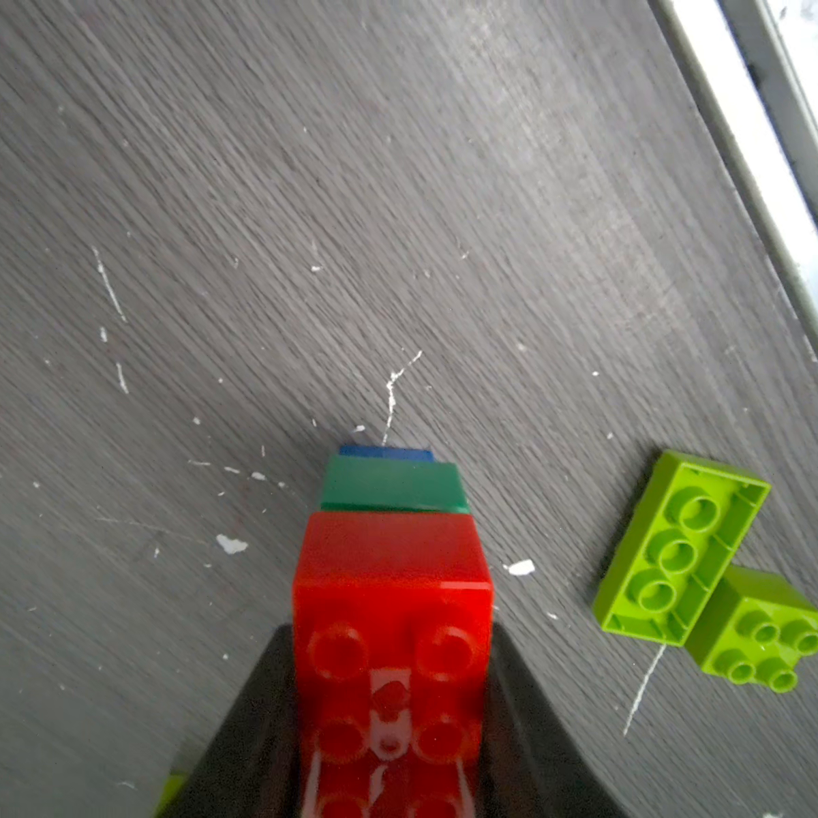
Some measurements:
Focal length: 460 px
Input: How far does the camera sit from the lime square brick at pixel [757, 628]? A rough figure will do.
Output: 15 centimetres.
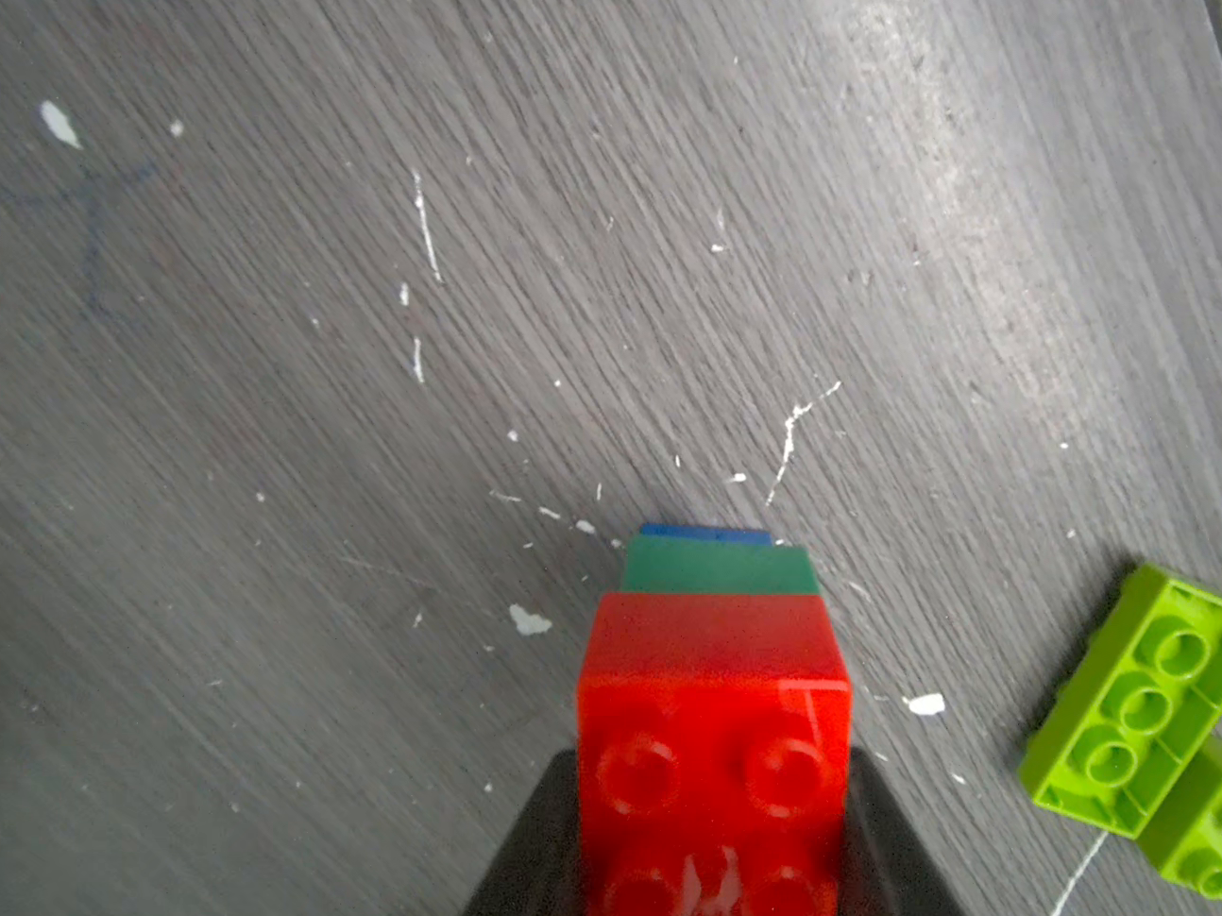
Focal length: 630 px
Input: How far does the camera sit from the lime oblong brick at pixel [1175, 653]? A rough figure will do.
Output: 16 centimetres.
